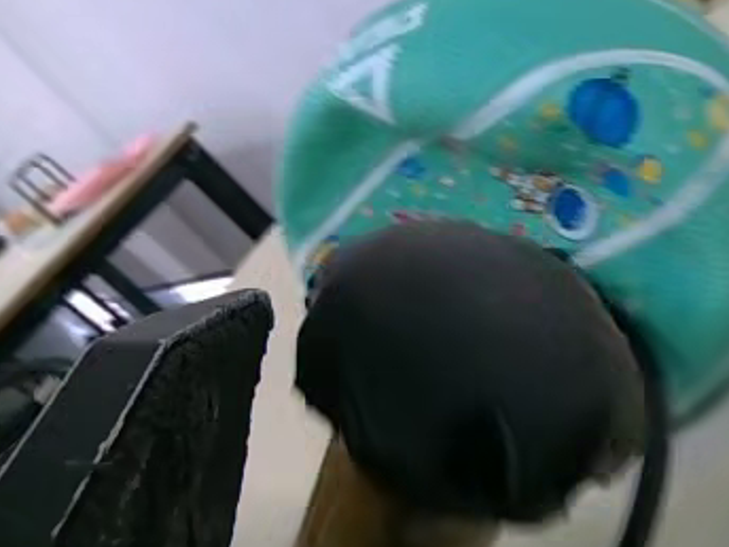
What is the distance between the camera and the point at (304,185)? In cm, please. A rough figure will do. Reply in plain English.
The point at (304,185) appears at a camera distance of 30 centimeters.
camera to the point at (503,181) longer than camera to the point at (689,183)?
yes
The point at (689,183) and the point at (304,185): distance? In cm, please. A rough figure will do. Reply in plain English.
distance from the point at (689,183) to the point at (304,185) is roughly 14 centimeters
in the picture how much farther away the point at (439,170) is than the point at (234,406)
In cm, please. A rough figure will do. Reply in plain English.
Relative to the point at (234,406), the point at (439,170) is further back by 18 centimeters.
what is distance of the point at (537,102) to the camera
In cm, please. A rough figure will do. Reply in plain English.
The depth of the point at (537,102) is 23 centimeters.
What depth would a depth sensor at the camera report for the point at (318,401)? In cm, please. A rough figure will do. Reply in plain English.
From the viewpoint of this photo, the point at (318,401) is 8 centimeters away.
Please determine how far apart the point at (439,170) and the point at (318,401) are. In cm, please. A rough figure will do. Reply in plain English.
Going straight from the point at (439,170) to the point at (318,401) covers 20 centimeters.
